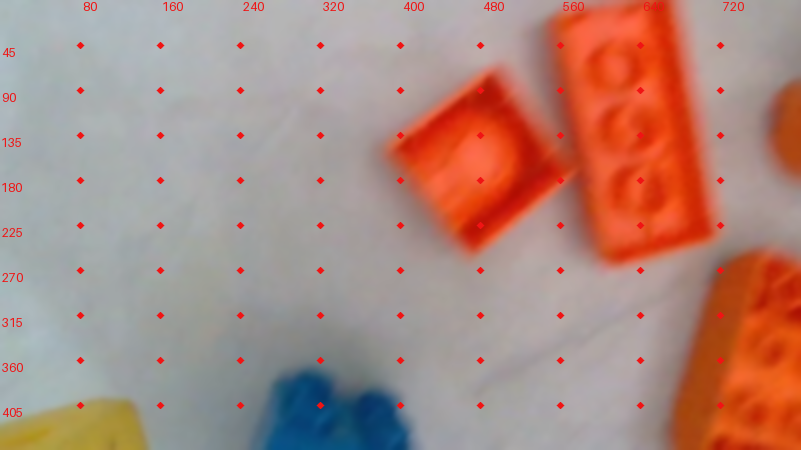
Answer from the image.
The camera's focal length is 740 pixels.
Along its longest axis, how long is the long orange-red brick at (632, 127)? 6.3 centimeters
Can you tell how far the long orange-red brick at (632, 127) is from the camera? 18.5 centimeters
